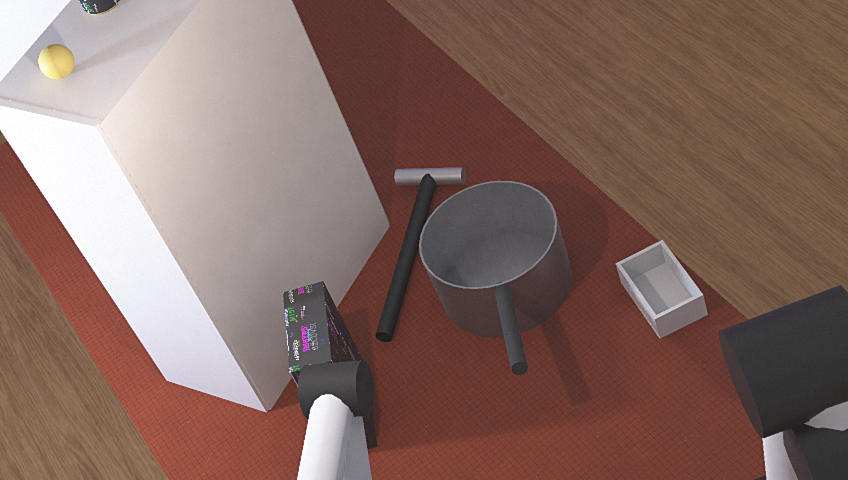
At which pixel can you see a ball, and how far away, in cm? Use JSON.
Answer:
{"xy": [56, 61], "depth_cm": 192.6}

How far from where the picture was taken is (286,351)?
230.3 centimetres

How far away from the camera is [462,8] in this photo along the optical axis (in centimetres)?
421.7

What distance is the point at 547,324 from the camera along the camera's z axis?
226.2 centimetres

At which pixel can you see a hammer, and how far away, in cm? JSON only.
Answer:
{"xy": [412, 236], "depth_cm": 241.3}

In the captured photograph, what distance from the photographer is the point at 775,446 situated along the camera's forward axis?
1.562 meters

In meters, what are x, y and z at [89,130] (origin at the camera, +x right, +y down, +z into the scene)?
(-0.395, -0.129, 1.890)

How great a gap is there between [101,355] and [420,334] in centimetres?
51.6

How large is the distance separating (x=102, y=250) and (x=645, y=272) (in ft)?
2.483

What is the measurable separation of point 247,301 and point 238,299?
22 mm

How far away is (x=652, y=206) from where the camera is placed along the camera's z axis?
3578 mm

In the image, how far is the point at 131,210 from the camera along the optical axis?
2002 millimetres

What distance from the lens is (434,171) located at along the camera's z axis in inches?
98.00

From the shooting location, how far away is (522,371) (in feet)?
6.743

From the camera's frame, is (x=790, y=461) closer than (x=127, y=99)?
Yes

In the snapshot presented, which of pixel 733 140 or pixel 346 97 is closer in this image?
pixel 346 97

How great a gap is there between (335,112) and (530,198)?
306 mm

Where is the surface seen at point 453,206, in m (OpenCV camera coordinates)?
(0.043, -0.049, 2.326)

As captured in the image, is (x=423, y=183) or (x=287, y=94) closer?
(x=287, y=94)
